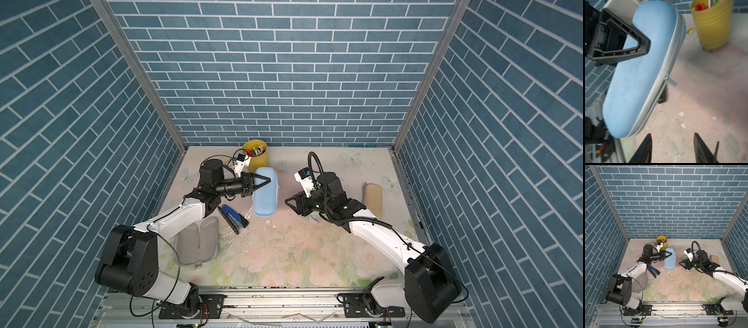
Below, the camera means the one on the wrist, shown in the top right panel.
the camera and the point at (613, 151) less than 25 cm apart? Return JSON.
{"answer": false}
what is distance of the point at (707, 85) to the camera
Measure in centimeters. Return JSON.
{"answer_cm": 30.9}
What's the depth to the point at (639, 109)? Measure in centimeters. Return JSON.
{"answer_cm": 11.5}
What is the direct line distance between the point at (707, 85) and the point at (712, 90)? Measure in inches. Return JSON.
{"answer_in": 0.9}
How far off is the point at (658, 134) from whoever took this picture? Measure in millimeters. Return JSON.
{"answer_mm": 311}
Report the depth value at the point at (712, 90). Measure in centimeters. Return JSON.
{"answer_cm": 29.3}
